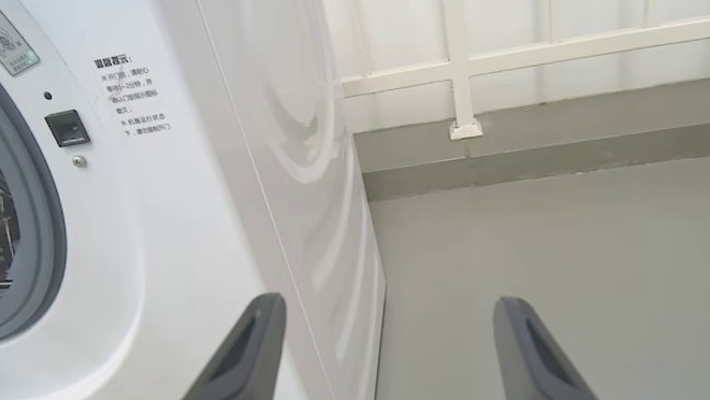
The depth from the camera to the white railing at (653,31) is 99.3 cm.
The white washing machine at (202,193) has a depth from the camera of 32.2 cm.
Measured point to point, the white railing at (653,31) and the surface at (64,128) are 104.3 cm apart.
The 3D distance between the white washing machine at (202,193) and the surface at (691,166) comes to 99.9 cm.
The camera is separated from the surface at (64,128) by 33.0 cm.
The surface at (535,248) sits 86.0 cm from the camera.
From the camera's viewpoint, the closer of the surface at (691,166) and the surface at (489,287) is the surface at (489,287).
